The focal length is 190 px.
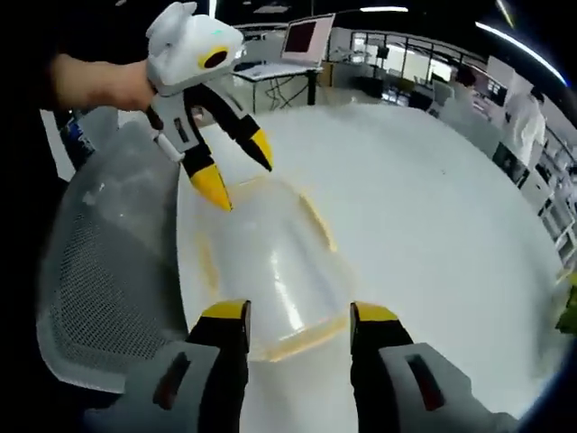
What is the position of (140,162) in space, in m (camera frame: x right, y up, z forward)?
(-0.306, 0.110, 0.270)

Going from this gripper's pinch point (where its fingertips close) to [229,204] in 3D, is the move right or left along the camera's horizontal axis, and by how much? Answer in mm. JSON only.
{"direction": "left", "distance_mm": 75}

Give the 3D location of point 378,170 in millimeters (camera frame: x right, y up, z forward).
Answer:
(169, 99, 359)

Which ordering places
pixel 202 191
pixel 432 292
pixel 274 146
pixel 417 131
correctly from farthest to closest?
pixel 417 131 → pixel 274 146 → pixel 432 292 → pixel 202 191

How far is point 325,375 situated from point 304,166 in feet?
1.11

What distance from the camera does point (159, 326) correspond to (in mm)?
159

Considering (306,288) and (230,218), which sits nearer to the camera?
(306,288)

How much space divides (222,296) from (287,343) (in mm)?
93

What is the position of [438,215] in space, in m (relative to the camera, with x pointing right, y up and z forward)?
(0.266, 0.007, 0.285)

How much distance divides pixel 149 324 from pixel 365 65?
567.7cm

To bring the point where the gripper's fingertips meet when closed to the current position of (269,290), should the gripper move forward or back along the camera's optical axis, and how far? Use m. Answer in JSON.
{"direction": "forward", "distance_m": 0.081}

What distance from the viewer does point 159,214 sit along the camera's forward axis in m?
0.28

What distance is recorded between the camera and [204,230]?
0.26m

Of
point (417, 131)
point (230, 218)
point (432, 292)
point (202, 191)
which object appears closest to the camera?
point (202, 191)

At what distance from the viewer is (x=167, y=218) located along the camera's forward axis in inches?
11.51

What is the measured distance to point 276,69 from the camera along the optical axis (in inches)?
21.74

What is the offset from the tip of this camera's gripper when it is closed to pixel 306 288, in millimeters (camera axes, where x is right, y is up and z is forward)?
(0, -25, 83)

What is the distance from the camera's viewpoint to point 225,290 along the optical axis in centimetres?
20.7

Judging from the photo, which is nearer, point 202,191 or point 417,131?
point 202,191

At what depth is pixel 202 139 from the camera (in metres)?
0.15

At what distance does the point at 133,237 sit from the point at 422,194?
1.659 feet

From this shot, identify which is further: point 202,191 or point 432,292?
point 432,292

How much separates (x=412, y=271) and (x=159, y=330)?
1.095ft

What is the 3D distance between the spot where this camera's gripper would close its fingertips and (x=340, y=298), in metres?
0.09

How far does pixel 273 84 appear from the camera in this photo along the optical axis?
2.880ft

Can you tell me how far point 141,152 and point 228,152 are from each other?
0.20 metres

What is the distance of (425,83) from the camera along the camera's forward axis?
302.3 centimetres
